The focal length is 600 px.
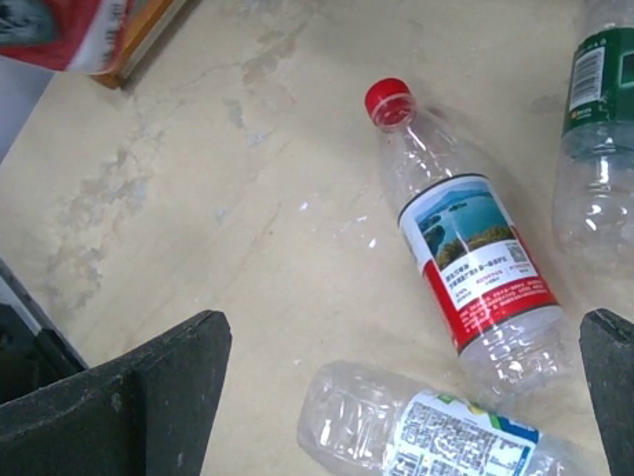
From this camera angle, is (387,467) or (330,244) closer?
(387,467)

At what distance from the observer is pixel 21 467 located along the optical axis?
76mm

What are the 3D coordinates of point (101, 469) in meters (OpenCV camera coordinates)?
(-0.032, 0.035, 0.093)

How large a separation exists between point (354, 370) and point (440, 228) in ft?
0.325

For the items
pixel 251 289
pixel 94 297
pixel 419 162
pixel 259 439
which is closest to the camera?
pixel 419 162

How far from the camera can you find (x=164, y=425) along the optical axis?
0.375 ft

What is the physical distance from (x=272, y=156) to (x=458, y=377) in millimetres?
241

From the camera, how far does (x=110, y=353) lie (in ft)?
1.797

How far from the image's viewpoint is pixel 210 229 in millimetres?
519

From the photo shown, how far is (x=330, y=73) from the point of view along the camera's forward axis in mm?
490

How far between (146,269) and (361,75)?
25.3cm

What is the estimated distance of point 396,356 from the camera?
0.391 metres

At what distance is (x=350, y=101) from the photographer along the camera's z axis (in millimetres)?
469

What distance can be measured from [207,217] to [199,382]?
15.74 inches

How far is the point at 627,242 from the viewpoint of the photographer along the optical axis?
28.4 cm

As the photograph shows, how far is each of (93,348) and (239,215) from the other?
18.7 centimetres

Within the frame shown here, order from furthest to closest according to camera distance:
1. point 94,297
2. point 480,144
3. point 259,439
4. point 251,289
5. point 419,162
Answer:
point 94,297
point 251,289
point 259,439
point 480,144
point 419,162

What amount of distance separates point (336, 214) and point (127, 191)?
0.792 ft

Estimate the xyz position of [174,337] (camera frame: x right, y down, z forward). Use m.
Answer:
(-0.028, 0.020, 0.125)

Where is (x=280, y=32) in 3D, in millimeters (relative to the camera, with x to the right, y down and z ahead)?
(-30, -179, 534)

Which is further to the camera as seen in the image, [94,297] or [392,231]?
[94,297]

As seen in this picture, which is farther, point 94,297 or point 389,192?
point 94,297

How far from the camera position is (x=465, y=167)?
0.346 metres
